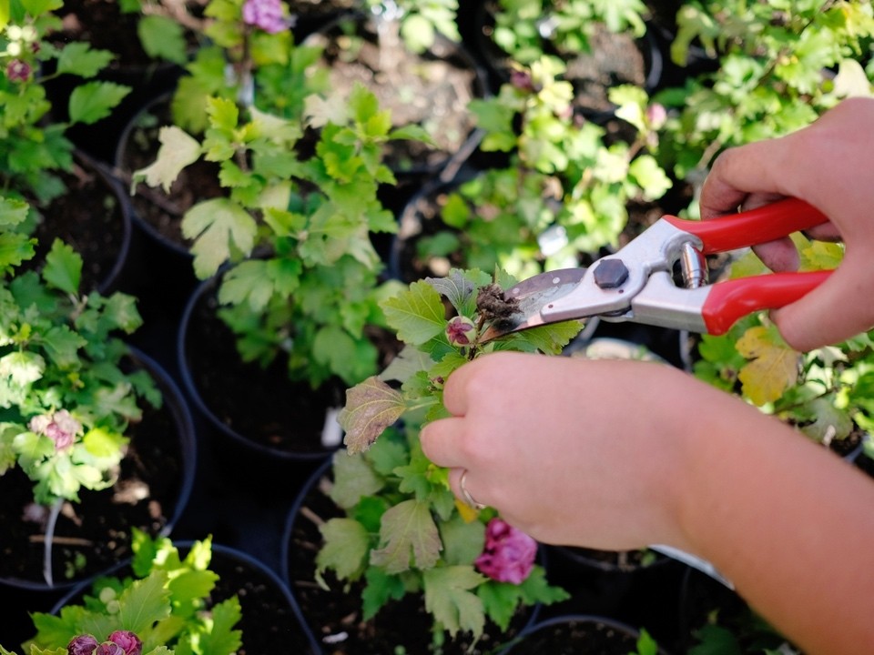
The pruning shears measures 53 mm across.
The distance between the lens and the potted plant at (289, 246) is 661 mm.
